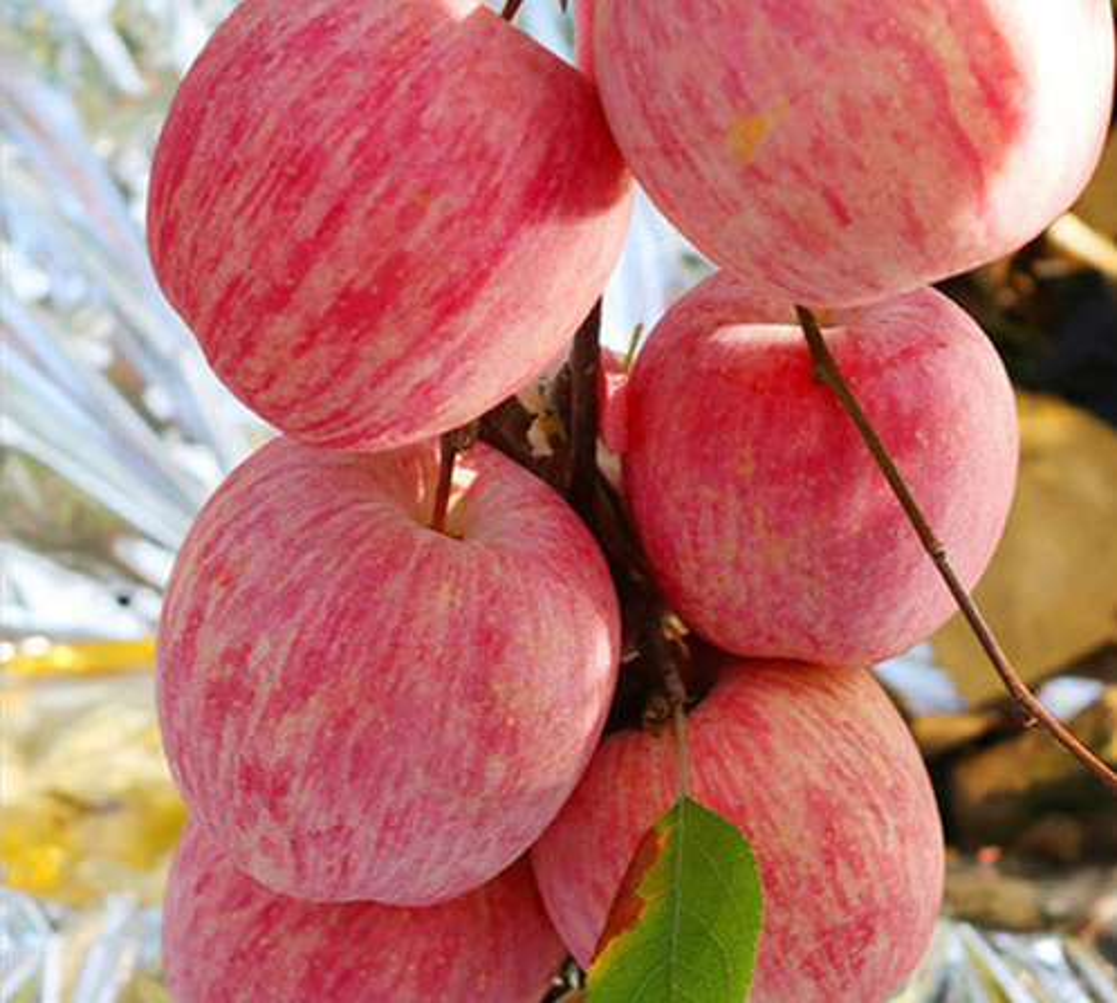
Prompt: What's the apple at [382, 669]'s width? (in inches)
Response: 3.3 in

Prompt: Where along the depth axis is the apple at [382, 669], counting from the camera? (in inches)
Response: 14.6 in

